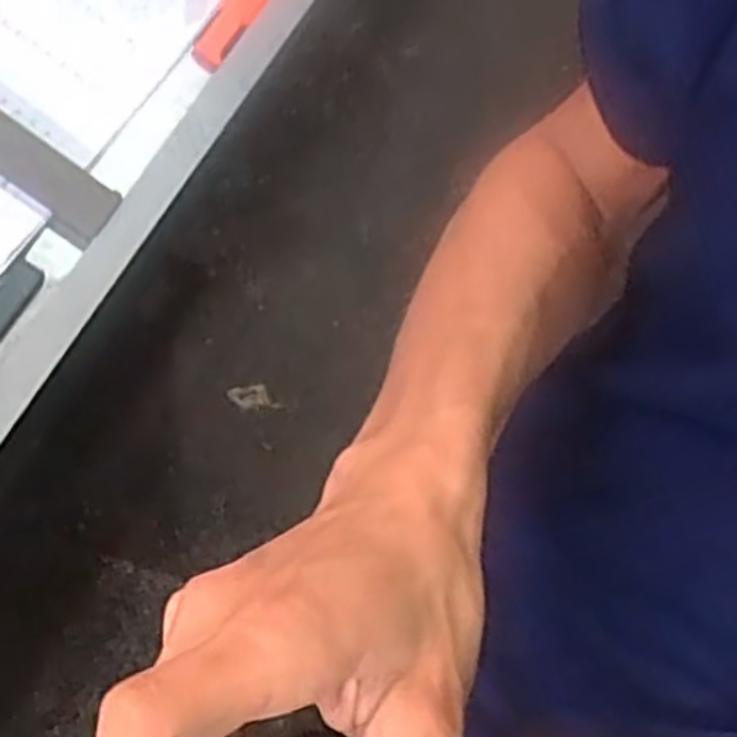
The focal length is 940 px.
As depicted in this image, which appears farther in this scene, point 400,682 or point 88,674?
point 88,674

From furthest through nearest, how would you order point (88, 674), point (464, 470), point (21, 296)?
1. point (88, 674)
2. point (21, 296)
3. point (464, 470)

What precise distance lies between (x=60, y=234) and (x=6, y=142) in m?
0.068

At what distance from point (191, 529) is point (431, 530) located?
1258 millimetres

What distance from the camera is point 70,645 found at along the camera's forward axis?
4.521ft

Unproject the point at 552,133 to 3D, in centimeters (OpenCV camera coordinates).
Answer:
(7.8, -10.3, 43.5)

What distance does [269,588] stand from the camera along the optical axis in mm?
234

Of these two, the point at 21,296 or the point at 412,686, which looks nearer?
the point at 412,686

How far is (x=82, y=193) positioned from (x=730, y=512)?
0.427m

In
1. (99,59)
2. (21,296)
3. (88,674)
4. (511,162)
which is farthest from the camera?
(88,674)

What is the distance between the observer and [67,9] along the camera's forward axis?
2.001 feet

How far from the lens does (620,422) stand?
39.4cm

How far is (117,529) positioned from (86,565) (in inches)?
2.92

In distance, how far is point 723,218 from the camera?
0.328m

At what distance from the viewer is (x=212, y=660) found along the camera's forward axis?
20.8 cm

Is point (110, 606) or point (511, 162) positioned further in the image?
point (110, 606)

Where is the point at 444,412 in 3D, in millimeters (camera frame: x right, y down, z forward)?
(24, 15, 317)

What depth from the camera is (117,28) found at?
0.618 metres

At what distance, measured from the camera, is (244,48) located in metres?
0.647

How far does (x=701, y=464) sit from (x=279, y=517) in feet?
4.074

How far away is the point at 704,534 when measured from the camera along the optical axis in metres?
0.338

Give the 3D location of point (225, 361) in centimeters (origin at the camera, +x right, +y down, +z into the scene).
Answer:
(-24.6, -1.2, 158.4)

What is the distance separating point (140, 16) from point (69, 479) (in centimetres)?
96.0
